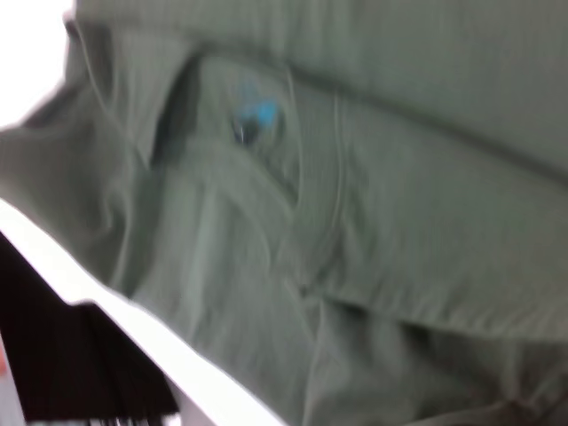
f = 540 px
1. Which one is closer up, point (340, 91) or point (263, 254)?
point (340, 91)
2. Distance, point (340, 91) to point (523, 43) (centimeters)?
9.3 cm
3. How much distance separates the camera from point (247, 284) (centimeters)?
33.2 cm
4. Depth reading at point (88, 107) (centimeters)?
47.2 cm
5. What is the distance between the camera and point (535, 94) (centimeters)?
21.1 cm
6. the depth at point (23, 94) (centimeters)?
59.5 cm
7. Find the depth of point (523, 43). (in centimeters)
21.5 cm
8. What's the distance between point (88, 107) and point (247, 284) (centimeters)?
24.6 cm
